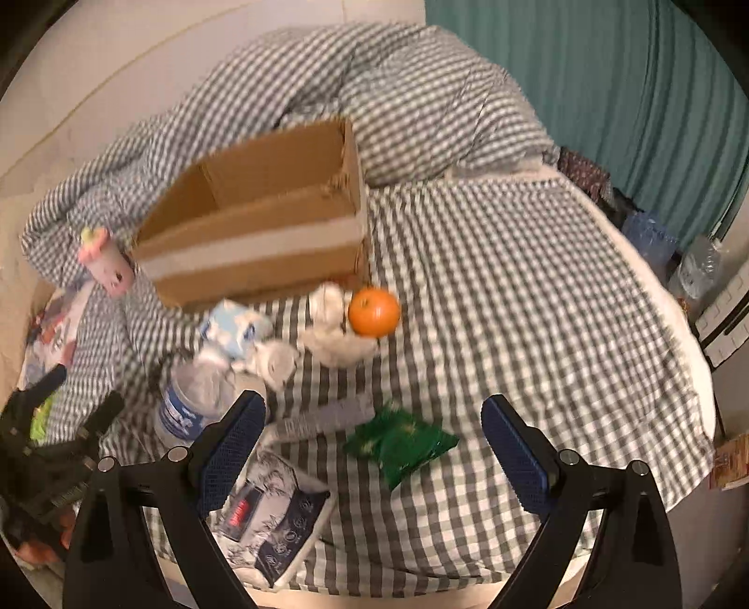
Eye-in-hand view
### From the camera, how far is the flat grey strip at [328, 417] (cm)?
~26.4 centimetres

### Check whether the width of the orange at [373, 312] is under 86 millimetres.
Yes

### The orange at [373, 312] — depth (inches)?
~11.0 inches

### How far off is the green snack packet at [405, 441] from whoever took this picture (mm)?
~212 millimetres

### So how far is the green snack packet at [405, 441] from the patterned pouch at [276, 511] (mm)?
~131 millimetres

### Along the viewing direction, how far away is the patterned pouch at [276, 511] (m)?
~0.197 metres

